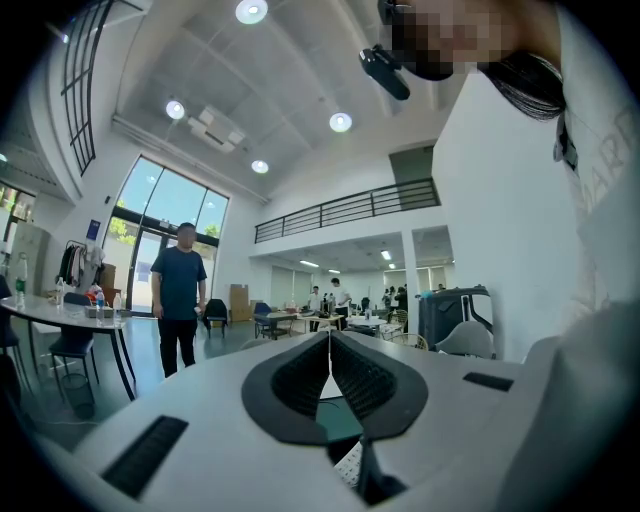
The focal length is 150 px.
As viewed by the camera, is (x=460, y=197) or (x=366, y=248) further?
(x=366, y=248)

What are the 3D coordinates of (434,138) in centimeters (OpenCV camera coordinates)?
(343.5, -367.3, 333.8)

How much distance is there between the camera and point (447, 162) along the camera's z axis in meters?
2.011

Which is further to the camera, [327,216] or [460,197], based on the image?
[327,216]

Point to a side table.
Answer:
(60,312)

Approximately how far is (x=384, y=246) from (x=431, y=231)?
4.915ft

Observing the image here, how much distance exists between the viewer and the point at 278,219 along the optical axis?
17.621 feet

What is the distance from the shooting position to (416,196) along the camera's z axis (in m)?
3.490

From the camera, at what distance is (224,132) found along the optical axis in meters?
3.002

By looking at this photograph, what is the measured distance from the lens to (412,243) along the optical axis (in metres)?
3.122

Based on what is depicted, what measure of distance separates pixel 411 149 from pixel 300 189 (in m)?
4.076

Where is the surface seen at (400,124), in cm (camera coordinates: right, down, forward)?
(256.8, -443.5, 377.4)

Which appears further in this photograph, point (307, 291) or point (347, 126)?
point (307, 291)

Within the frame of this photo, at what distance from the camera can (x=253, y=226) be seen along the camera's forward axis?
581.7 cm

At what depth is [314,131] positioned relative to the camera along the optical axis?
14.079 feet

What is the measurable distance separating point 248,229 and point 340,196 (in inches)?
149.20

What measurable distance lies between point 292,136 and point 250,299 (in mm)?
6073

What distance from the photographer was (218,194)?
190.63 inches
